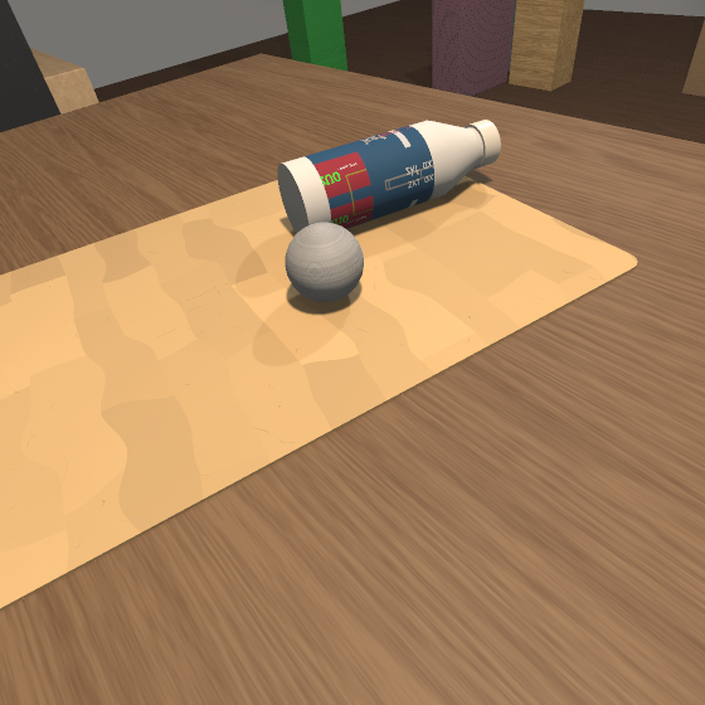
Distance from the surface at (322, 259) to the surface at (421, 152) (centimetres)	11.9 cm
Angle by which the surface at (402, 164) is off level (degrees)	57°
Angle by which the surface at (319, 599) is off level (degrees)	0°
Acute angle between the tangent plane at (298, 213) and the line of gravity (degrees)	0°
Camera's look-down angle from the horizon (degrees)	43°
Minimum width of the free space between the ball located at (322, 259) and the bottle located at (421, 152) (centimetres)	2.3 cm
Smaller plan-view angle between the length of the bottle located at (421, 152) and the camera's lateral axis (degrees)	26°
